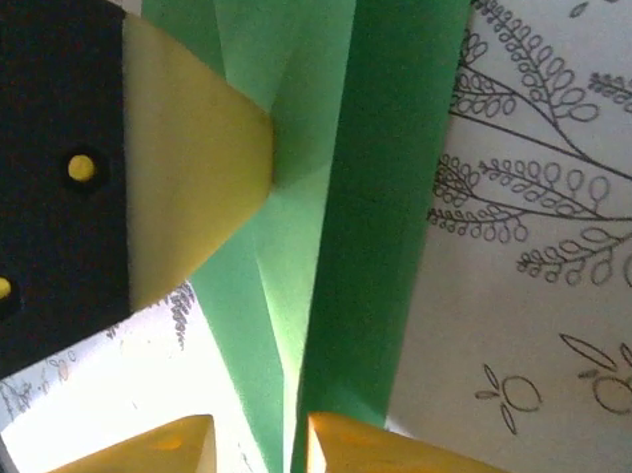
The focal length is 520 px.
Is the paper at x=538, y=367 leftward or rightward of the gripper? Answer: right
